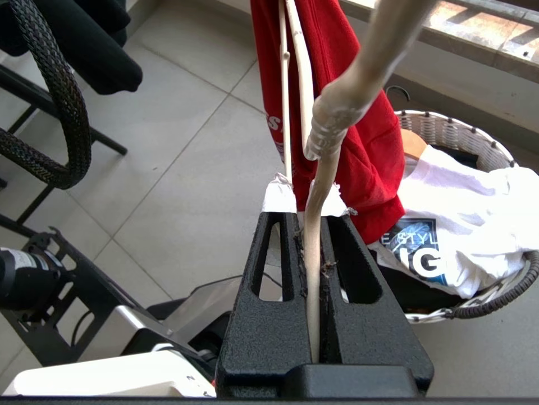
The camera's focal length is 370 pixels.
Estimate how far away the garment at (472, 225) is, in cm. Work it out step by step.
Real span: about 19.1 cm
Edge pixels: (457, 294), (485, 172)
Span in pixels = sqrt((485 - 457)^2 + (294 - 172)^2) = 125 px
Distance from the camera = focal length * real span / span in pixels = 370 * 19.1 / 125 = 56.5 cm
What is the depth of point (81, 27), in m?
0.517
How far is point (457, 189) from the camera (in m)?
0.573
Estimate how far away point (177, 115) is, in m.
1.277
